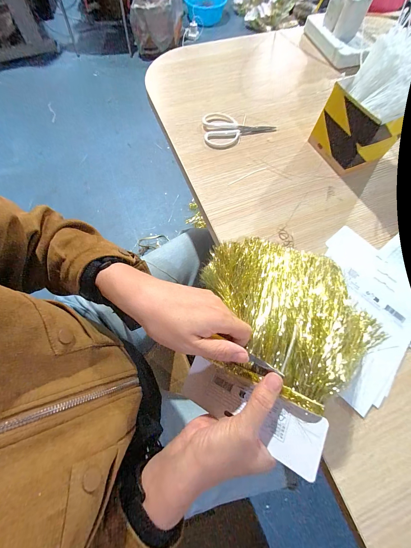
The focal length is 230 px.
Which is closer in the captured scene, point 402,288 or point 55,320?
point 55,320

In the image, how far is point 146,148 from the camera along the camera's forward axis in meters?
1.42

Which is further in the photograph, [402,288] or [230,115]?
[230,115]

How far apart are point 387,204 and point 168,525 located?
21.26 inches

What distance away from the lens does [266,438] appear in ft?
0.74

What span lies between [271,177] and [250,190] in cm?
5.1

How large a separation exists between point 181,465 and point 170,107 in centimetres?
59.3

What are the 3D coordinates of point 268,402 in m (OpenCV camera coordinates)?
(0.060, 0.123, 0.215)

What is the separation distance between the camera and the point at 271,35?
0.61 m

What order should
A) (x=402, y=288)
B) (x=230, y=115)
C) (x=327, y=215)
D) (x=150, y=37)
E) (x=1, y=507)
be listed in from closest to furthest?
(x=1, y=507)
(x=402, y=288)
(x=327, y=215)
(x=230, y=115)
(x=150, y=37)

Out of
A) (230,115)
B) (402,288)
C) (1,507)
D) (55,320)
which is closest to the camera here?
(1,507)

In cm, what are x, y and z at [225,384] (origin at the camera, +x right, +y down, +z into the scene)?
(2.4, 13.5, 27.3)

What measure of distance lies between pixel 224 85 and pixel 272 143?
193 mm

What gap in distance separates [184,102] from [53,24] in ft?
7.48

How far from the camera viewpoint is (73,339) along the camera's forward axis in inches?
8.66

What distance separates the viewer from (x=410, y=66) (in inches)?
12.31

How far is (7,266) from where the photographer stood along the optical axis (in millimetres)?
241

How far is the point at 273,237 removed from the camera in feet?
1.20

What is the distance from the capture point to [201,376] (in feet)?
0.96

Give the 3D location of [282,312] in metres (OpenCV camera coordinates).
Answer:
(0.092, 0.047, 0.270)

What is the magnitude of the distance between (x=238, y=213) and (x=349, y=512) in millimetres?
393

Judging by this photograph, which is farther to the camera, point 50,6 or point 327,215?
point 50,6

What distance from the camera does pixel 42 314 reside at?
0.20 m
